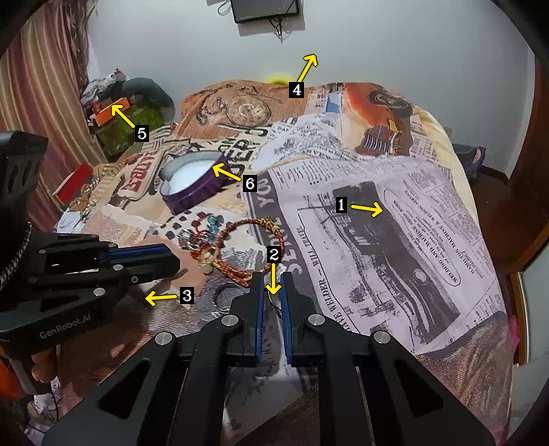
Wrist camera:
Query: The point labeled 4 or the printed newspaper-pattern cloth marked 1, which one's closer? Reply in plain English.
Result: The printed newspaper-pattern cloth marked 1 and the point labeled 4 differ in depth, and the closer of them is the printed newspaper-pattern cloth marked 1.
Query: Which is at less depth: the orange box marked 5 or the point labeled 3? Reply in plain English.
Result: Of the orange box marked 5 and the point labeled 3, the camera is closer to the point labeled 3.
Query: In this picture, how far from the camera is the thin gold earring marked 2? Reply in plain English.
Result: The thin gold earring marked 2 appears at a camera distance of 5.1 inches.
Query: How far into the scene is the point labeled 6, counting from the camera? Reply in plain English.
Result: The z-distance from the camera to the point labeled 6 is 10.1 inches.
